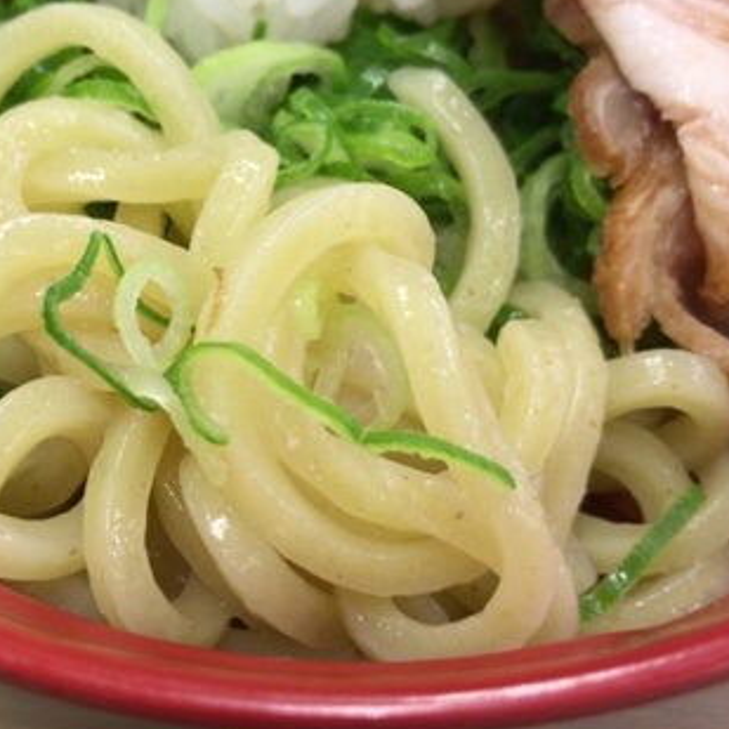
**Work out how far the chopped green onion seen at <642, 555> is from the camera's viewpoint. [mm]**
197 millimeters

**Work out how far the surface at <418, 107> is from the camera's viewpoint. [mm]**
224 millimeters

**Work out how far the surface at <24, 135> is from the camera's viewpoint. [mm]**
207 millimeters

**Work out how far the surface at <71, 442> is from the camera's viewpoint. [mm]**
201 millimeters

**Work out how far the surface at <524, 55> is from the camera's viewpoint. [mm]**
248 millimeters

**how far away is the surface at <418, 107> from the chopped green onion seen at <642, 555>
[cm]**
6.1 centimeters

